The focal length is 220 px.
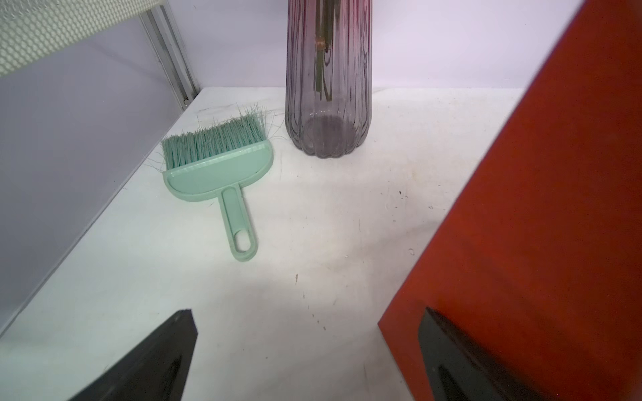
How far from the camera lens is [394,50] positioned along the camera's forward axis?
359 mm

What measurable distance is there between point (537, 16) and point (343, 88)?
0.326 meters

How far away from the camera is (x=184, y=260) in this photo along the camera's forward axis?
0.626ft

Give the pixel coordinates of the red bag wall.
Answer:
(538, 208)

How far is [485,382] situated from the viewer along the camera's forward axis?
2.46 inches

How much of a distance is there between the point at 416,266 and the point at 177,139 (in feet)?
1.003

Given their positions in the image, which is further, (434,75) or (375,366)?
(434,75)

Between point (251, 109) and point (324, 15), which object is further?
point (251, 109)

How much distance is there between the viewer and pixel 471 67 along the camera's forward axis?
0.364 m

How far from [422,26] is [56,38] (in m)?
0.400

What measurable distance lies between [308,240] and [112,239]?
0.181 meters

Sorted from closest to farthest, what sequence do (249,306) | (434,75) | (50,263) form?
(249,306)
(50,263)
(434,75)

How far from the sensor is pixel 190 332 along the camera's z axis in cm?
9.2

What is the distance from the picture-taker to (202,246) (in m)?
0.198

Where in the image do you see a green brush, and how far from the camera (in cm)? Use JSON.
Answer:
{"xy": [215, 166], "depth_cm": 25.7}

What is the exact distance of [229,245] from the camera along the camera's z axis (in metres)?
0.198

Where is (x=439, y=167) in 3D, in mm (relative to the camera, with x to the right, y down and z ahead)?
(138, -31, 251)

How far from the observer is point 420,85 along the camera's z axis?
1.280ft

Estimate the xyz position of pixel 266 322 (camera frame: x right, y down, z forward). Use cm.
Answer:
(-3.5, 8.2, 15.8)
